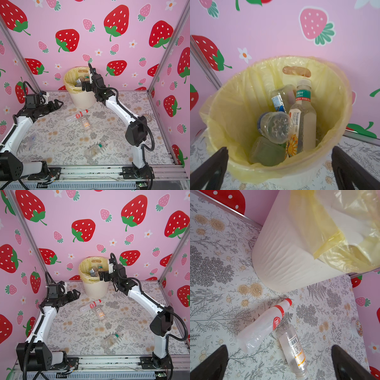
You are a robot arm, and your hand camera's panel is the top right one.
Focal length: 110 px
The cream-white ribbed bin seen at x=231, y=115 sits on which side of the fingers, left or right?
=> left
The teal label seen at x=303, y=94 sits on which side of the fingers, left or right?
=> right
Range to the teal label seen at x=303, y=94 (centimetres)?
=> 28.0
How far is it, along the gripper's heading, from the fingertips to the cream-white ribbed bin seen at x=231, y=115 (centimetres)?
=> 15.3
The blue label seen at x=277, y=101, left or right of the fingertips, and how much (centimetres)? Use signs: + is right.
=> -0.4
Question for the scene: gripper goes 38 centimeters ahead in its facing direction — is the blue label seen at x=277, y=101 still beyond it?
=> no
